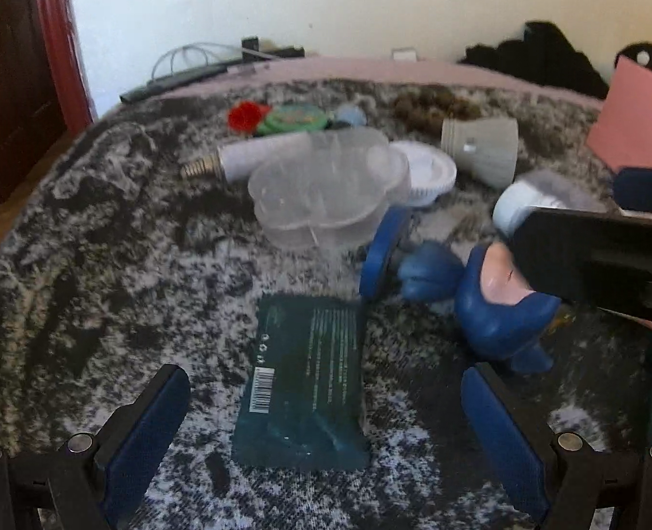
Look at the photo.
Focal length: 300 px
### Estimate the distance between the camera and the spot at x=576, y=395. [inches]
The range from the camera to the spot at x=576, y=395 is 5 inches.

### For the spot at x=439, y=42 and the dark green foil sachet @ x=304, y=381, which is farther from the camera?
Comparing how far the spot at x=439, y=42 and the dark green foil sachet @ x=304, y=381 are from the camera, the farther is the spot at x=439, y=42.

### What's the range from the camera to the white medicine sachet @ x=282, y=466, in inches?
I can't see the white medicine sachet here.

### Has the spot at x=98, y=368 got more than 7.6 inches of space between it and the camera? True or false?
false

